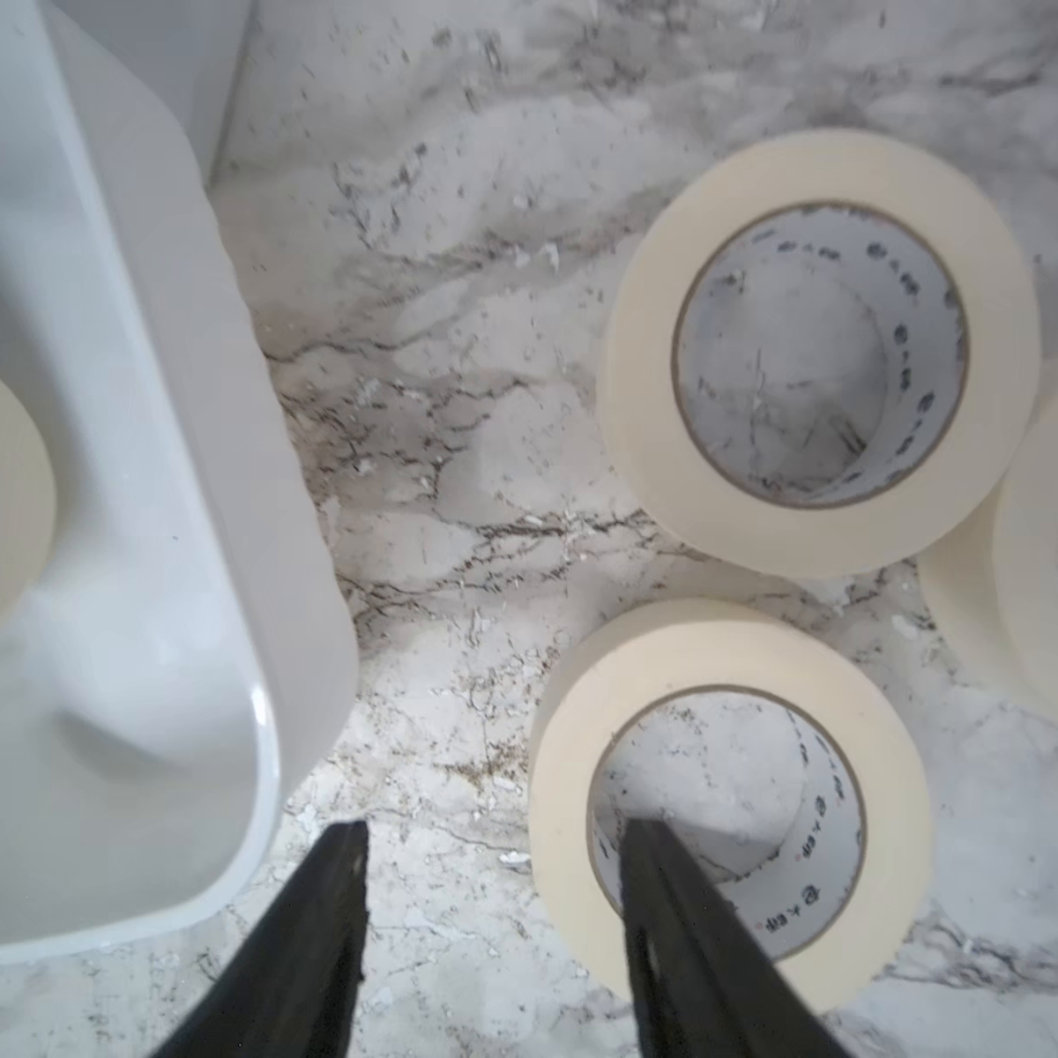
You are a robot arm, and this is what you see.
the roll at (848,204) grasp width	4.5in
